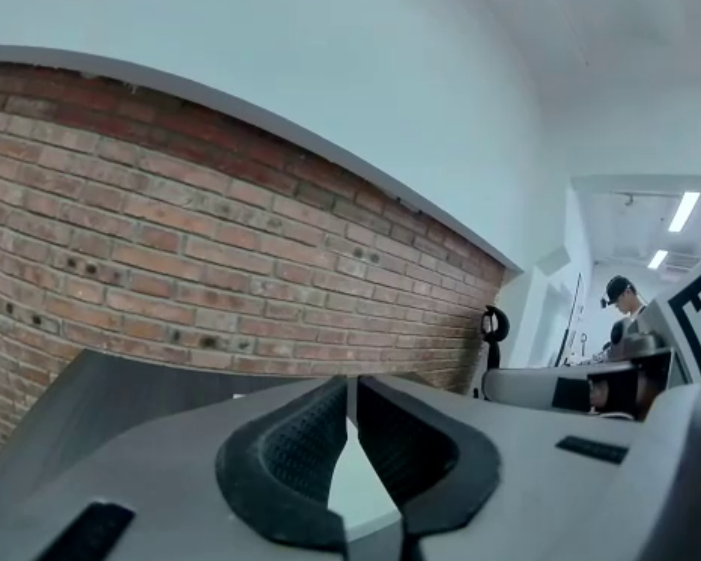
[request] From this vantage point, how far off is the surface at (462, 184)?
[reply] about 764 millimetres
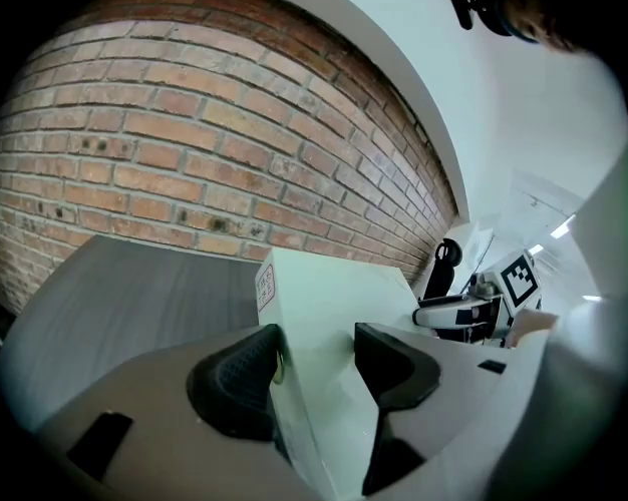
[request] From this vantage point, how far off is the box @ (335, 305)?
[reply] about 108 millimetres
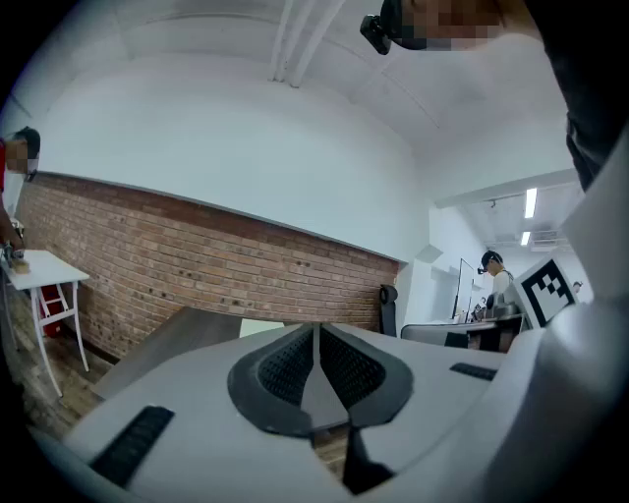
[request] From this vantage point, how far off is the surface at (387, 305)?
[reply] about 1183 millimetres
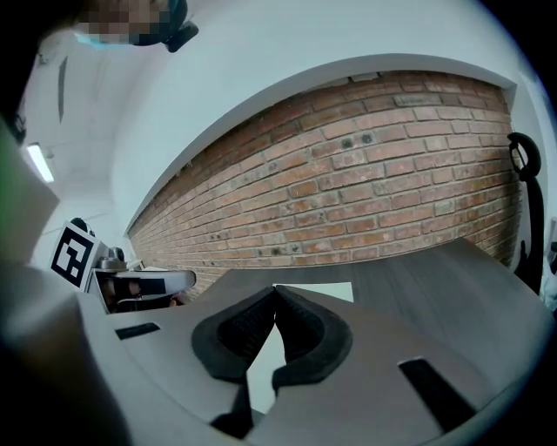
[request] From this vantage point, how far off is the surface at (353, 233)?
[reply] about 450 millimetres
